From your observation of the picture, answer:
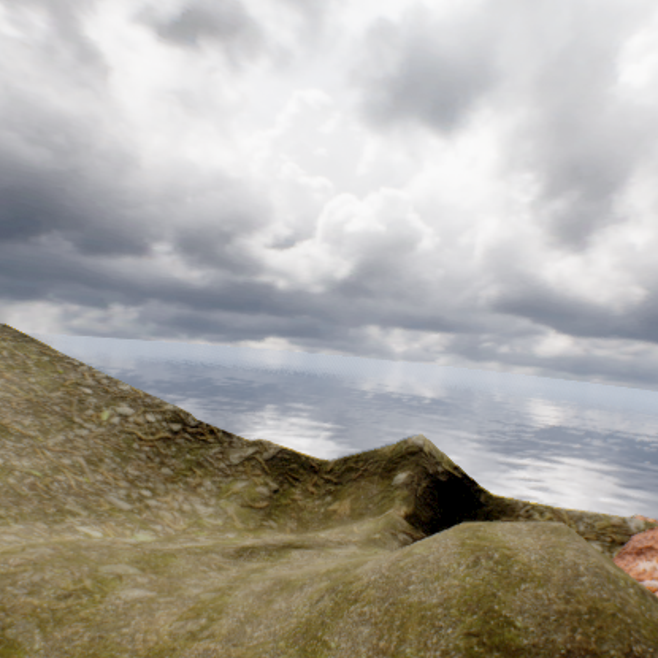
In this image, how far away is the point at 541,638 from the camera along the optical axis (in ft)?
25.2

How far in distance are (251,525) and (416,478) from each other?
954 centimetres

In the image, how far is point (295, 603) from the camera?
10.7 m

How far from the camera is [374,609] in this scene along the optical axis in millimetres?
9185

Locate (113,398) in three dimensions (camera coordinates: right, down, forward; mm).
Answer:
(-14125, 4827, 33021)

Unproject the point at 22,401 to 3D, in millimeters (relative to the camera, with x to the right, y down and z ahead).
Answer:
(-16929, 4252, 27882)

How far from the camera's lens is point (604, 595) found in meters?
8.43

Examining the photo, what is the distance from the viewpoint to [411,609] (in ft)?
29.1

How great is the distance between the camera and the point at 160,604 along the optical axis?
39.2 feet

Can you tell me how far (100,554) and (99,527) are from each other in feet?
22.2

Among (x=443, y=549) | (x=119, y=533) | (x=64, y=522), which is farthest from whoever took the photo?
(x=119, y=533)

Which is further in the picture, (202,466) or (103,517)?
(202,466)

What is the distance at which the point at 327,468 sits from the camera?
1255 inches

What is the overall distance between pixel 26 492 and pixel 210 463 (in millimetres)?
11983

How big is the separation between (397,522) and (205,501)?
35.2ft

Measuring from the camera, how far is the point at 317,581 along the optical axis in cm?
1205

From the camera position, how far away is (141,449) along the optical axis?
29892 millimetres

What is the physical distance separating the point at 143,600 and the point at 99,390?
23890mm

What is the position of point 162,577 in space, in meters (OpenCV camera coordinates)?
(-4.61, 7.00, 13.62)

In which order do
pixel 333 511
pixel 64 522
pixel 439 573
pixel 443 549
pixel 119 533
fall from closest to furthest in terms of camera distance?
pixel 439 573 → pixel 443 549 → pixel 64 522 → pixel 119 533 → pixel 333 511

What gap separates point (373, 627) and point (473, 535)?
3377mm

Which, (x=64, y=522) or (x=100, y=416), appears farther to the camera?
(x=100, y=416)

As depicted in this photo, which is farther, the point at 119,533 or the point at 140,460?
the point at 140,460
